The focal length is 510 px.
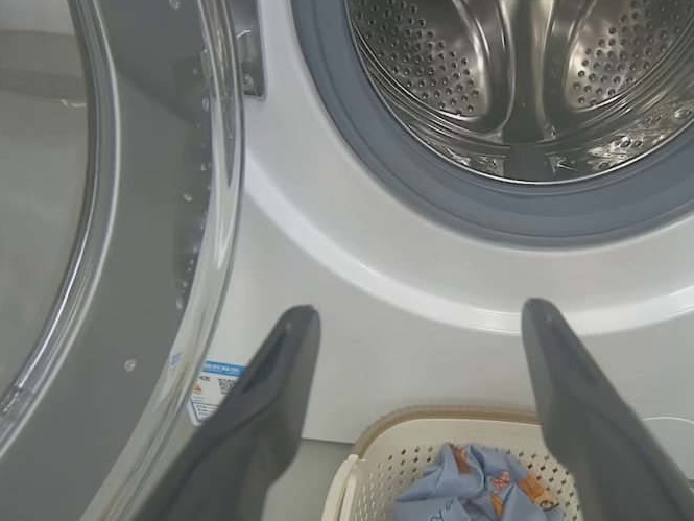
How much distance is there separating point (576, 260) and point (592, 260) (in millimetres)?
11

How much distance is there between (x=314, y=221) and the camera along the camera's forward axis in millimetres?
377

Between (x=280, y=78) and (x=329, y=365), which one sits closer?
(x=280, y=78)

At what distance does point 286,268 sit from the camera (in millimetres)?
392

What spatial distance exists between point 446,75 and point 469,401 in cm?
36.6

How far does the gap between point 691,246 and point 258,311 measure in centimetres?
33.1

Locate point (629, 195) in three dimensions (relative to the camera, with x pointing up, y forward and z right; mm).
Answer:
(44, 331, 195)

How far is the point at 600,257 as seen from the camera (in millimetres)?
360

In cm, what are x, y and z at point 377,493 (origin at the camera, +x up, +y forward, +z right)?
(-19.4, 44.3, 2.5)

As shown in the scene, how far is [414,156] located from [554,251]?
12.7 centimetres

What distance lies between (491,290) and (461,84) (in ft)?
0.987

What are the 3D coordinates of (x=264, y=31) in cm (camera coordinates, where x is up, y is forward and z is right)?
(13.0, 29.6, -4.8)

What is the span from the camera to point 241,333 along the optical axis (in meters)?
0.448

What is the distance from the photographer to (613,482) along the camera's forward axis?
67mm

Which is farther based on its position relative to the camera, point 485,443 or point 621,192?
point 485,443

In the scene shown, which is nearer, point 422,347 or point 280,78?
point 280,78

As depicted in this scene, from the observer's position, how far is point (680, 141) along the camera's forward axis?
0.325 meters

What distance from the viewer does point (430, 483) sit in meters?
0.420

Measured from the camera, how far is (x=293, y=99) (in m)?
0.323

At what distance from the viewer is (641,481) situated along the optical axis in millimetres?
64
